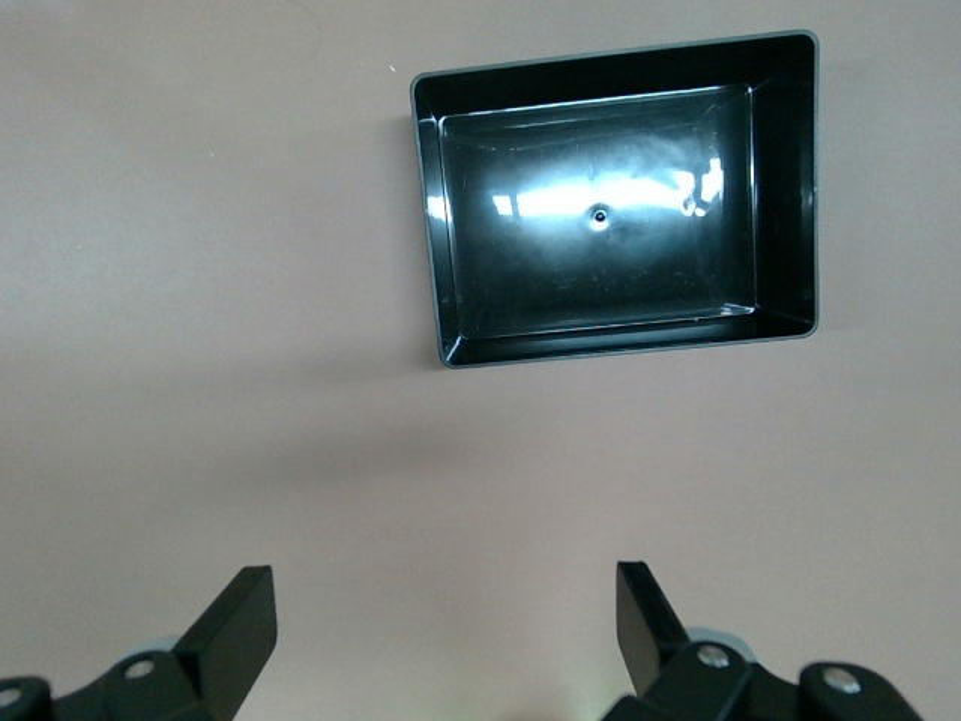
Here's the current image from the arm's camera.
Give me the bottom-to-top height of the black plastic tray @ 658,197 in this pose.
8.4 cm.
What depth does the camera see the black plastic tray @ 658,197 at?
56.7 cm.
